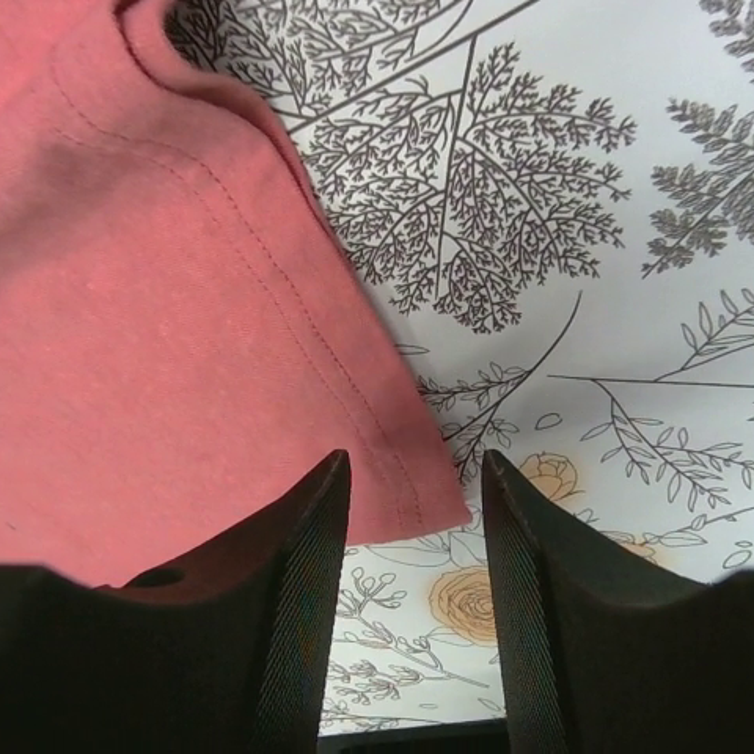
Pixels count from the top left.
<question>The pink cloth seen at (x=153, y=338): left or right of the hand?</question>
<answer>Left</answer>
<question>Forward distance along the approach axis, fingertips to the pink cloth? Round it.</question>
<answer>Around 1 in</answer>
